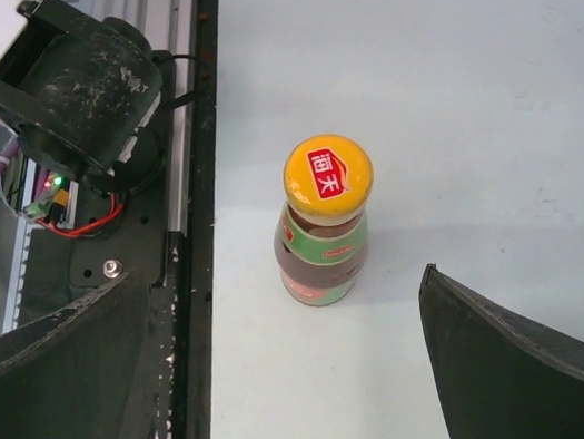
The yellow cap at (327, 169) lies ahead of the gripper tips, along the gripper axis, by 1.8 in.
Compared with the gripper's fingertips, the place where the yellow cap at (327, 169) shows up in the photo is higher.
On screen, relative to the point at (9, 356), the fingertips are higher.
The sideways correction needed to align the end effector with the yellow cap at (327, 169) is 0.6 in right.
